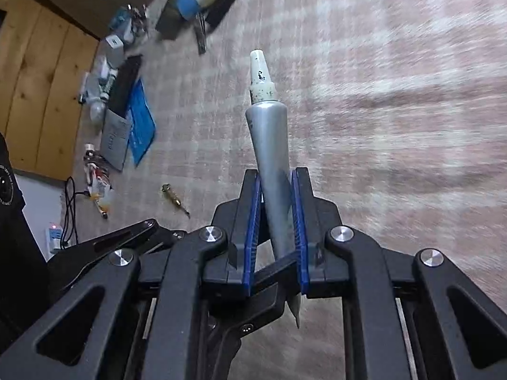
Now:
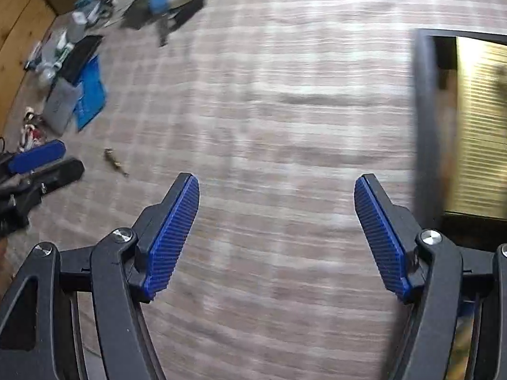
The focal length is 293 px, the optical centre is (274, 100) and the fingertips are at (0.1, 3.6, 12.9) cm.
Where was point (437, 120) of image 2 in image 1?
out of view
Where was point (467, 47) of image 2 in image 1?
out of view
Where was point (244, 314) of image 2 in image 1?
[327, 365]
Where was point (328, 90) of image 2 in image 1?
[411, 82]
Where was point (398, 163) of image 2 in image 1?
out of view
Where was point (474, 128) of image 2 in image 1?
out of view
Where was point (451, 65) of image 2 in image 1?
out of view
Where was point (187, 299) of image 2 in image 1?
[266, 347]
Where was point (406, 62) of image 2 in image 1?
out of view
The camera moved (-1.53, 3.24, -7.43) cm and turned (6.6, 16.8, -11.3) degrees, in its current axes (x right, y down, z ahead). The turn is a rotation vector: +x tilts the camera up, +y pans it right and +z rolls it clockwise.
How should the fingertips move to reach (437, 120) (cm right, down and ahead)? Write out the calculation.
In image 1: out of view, so can't triangulate
Depth by eye ≈ 18.5 cm
Right of the camera ≈ 11.6 cm
Down from the camera ≈ 1.4 cm
Offset = (right, down, depth) - fingertips = (11.6, 1.4, 18.5) - (0.1, 3.6, 12.9) = (11.5, -2.2, 5.6) cm
Between the fingers? no
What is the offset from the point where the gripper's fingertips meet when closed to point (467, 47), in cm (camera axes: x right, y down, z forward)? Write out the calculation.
In image 1: out of view, so can't triangulate
Depth by eye ≈ 17.7 cm
Right of the camera ≈ 14.1 cm
Down from the camera ≈ -3.9 cm
Offset = (right, down, depth) - fingertips = (14.1, -3.9, 17.7) - (0.1, 3.6, 12.9) = (14.0, -7.5, 4.8) cm
Between the fingers? no
